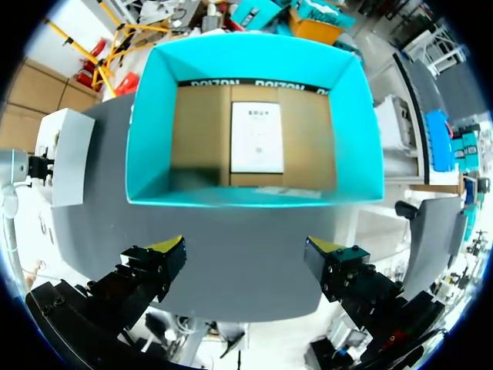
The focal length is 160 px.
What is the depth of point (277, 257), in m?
0.35
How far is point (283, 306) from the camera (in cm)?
35.4
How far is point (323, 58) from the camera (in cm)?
22.7
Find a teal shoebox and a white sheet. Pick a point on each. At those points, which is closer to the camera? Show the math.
Teal shoebox: at (254, 54), depth ≈ 24.0 cm
White sheet: at (256, 138), depth ≈ 34.7 cm
Compare the depths: 24.0 < 34.7
Answer: teal shoebox
